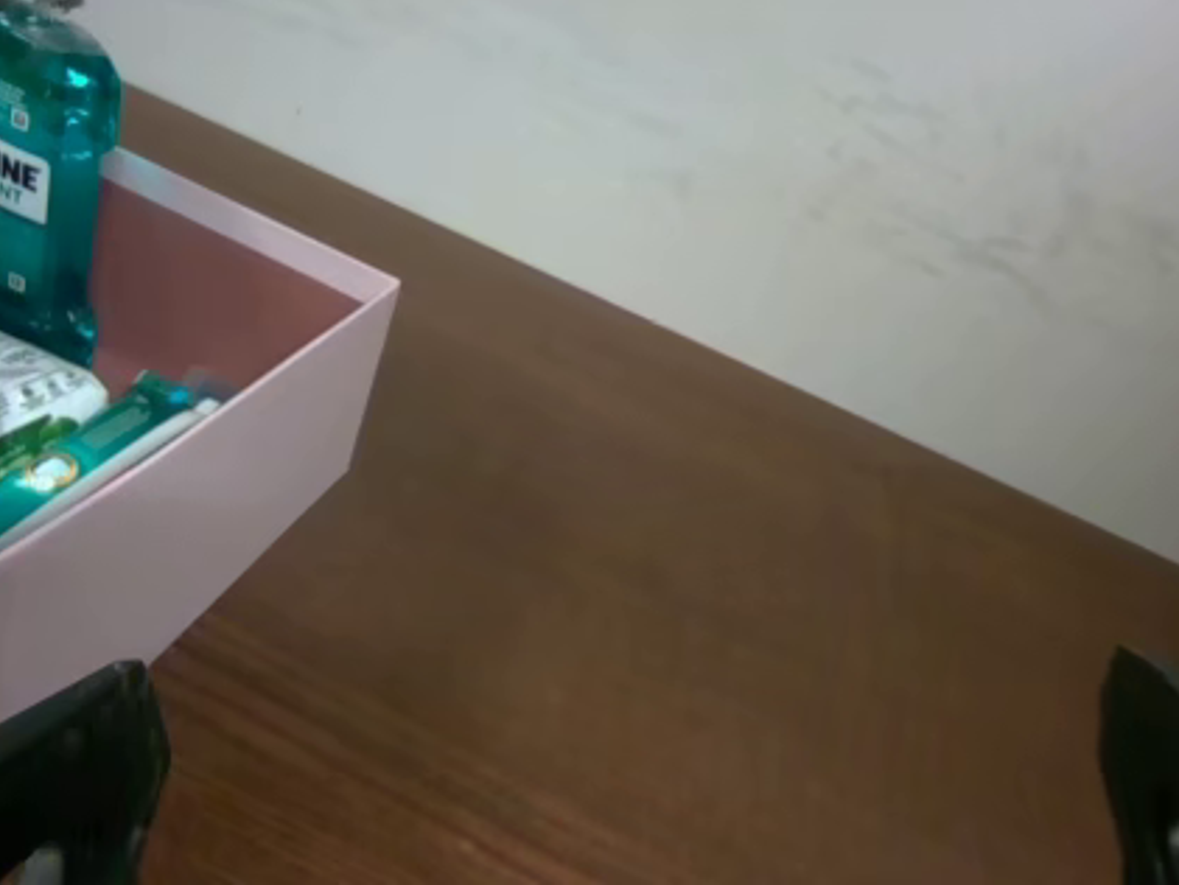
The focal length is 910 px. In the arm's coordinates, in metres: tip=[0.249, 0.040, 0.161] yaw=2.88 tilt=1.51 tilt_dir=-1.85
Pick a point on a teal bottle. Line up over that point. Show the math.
Teal bottle: at (26, 74)
Spot straight below the gripper: below the image
Error right in the image ≈ -0.186 m
Error up in the image ≈ 0.239 m
Image right, in the arm's axes = (cos(yaw), sin(yaw)) = (cos(2.88), sin(2.88)) = (-0.966, 0.259)
Image up, in the arm's axes = (-sin(yaw), cos(yaw)) = (-0.259, -0.966)
Move = error right × image right + error up × image up = -0.186 × (-0.966, 0.259) + 0.239 × (-0.259, -0.966) = (0.118, -0.279) m
New position = tip + move = (0.249, 0.040) + (0.118, -0.279) = (0.367, -0.239) m
Distance to move = √(0.118² + (-0.279)²) = 0.303 m
Already lined up (within 0.02 m)? 0.303 ≥ 0.02, so no
